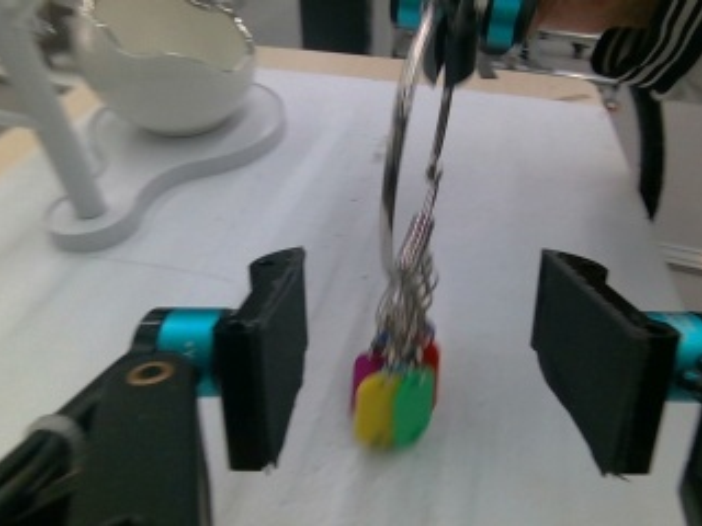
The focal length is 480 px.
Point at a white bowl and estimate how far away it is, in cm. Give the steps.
Location: (167, 55)
Endpoints: (80, 67), (253, 67)
Span in pixels = 253 − 80 = 173 px
Actual span ≈ 12.4 cm
Distance = focal length × actual span / span in pixels = 480 × 12.4 / 173 = 34.4 cm
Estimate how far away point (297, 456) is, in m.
0.220
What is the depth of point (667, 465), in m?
0.222
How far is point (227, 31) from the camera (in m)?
0.408
